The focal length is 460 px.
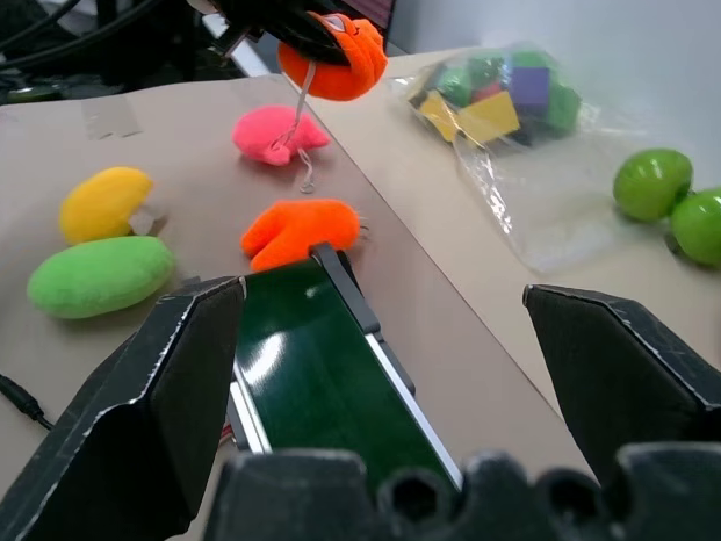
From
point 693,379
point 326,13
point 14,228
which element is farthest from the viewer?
point 14,228

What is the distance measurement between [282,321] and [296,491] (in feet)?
0.825

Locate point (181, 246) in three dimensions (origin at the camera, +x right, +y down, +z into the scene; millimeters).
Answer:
(-160, -21, 410)

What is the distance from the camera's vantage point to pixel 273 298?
12.04 inches

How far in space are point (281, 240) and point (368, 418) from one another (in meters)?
0.181

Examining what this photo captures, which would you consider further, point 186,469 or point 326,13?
point 326,13

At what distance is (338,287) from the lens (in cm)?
31.4

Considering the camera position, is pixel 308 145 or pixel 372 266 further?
pixel 308 145

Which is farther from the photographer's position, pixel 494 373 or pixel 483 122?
pixel 483 122

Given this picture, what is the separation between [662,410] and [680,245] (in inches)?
18.70

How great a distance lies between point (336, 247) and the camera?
391 millimetres

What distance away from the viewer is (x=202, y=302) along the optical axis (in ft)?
0.248

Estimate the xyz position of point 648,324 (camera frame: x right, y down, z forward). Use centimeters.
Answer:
(4.4, 0.8, 7.0)

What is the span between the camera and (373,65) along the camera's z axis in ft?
1.197

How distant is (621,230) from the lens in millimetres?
484

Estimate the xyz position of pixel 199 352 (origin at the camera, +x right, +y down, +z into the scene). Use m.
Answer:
(-0.025, 0.013, 0.072)

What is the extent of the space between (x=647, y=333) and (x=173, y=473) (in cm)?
7.1

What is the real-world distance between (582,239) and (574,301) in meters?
0.431

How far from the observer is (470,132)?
551 millimetres

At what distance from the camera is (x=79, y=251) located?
33.7 centimetres

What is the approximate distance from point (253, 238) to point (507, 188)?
0.289m

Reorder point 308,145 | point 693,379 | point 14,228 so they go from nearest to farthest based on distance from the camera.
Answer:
point 693,379, point 14,228, point 308,145

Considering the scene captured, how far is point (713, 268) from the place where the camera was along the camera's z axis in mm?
453
